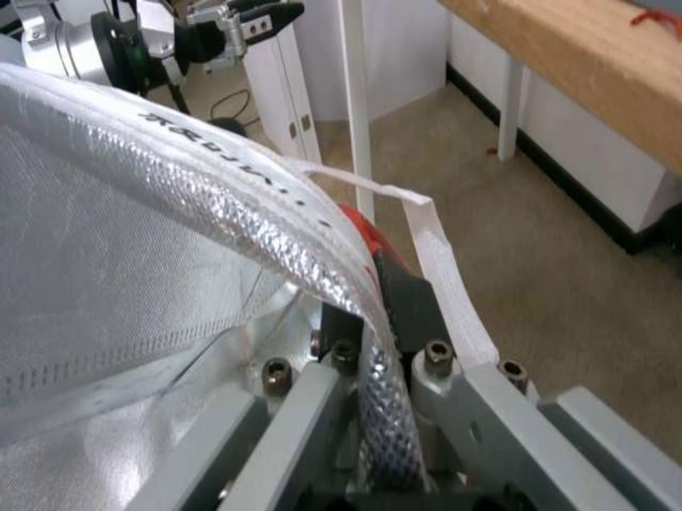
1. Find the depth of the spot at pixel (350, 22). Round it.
78 cm
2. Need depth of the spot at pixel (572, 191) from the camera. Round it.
101 cm
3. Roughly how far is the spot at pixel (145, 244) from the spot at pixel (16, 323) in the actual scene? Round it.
5 cm
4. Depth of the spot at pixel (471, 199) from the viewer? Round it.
110 cm
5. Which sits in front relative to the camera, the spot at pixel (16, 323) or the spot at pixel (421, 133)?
the spot at pixel (16, 323)
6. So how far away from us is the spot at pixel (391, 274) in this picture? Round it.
13 cm
